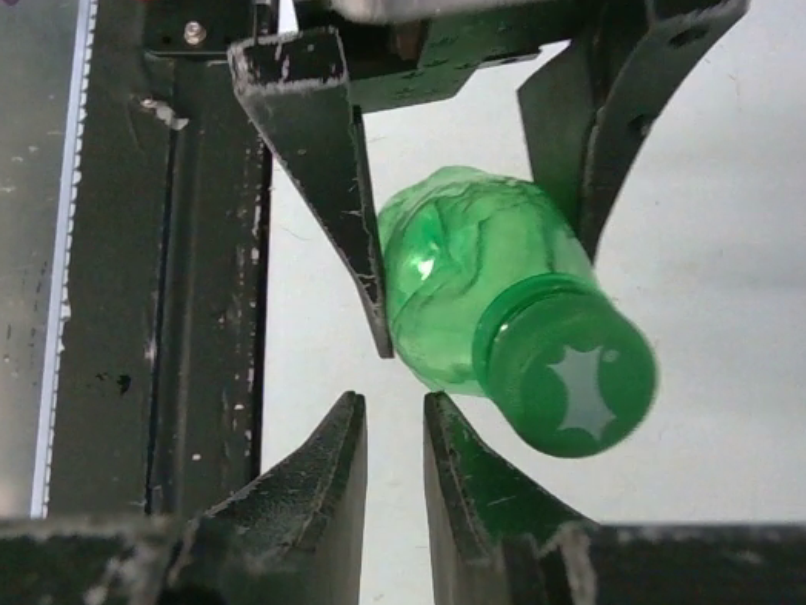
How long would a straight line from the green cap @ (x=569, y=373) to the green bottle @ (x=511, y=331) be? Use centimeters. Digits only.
1.4
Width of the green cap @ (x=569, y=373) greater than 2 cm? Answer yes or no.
yes
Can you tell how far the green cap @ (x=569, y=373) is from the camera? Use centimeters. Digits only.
12.0
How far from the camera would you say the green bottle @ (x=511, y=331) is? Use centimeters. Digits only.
12.7
